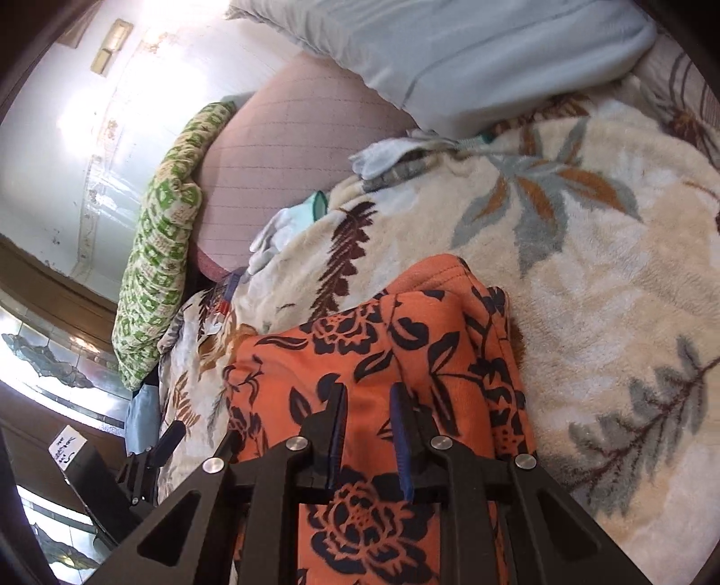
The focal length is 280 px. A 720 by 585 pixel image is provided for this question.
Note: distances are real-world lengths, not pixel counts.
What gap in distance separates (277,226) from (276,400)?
11.36 inches

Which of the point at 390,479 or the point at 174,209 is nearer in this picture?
the point at 390,479

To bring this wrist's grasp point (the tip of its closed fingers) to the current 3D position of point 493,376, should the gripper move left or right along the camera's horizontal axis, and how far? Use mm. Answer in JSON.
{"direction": "right", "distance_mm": 59}

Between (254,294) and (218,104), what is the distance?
1.616 feet

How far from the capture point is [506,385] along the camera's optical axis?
11.5cm

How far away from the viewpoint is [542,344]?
0.449 feet

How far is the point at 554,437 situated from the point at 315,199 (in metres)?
0.363

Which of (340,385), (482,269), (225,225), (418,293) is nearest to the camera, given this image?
(340,385)

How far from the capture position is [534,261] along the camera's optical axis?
0.155 meters

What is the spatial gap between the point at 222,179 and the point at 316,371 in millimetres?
381

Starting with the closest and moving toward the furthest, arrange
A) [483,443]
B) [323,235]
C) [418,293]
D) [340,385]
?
[483,443] → [340,385] → [418,293] → [323,235]

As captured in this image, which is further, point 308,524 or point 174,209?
point 174,209

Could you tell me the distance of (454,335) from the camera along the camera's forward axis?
0.122 meters

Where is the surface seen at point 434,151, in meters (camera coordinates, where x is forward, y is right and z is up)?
(0.236, 0.070, 0.166)

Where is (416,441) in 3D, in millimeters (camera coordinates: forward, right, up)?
(78, 16, -38)

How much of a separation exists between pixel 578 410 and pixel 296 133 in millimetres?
412

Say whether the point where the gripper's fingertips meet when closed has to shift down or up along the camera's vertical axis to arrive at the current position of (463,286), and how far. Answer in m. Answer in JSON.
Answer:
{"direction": "up", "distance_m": 0.053}

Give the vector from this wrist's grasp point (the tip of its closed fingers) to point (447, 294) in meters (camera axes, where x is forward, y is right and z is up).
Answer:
(0.004, 0.040, 0.048)

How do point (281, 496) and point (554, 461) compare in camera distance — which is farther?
point (554, 461)

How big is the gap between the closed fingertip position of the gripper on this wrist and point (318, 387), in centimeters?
4.0

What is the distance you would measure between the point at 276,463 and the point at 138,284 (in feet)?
1.863

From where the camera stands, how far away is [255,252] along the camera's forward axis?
1.364 ft

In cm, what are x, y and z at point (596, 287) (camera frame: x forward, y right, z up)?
(12.0, 13.7, 1.8)

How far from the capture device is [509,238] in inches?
6.78

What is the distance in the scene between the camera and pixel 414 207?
0.810ft

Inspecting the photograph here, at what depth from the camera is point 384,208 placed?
271mm

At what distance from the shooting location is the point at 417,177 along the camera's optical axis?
0.254 meters
